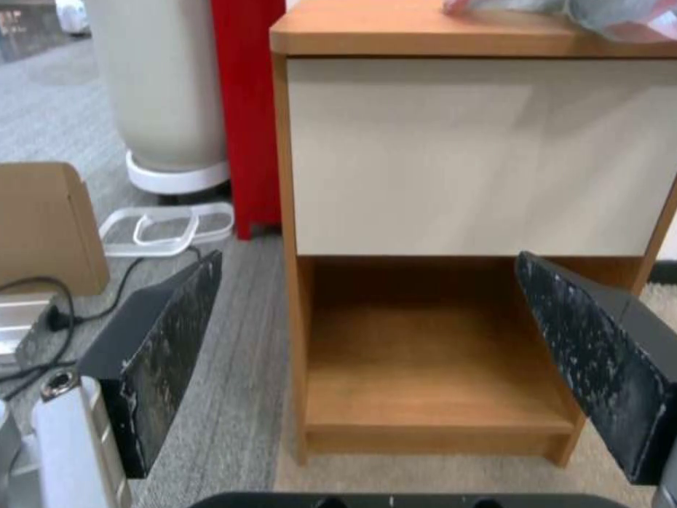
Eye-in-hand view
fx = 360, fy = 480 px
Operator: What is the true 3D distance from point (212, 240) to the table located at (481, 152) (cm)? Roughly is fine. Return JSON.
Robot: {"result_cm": 75}
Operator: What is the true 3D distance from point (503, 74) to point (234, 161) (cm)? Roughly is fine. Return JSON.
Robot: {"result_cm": 67}
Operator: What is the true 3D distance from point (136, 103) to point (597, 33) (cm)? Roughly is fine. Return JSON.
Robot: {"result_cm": 93}
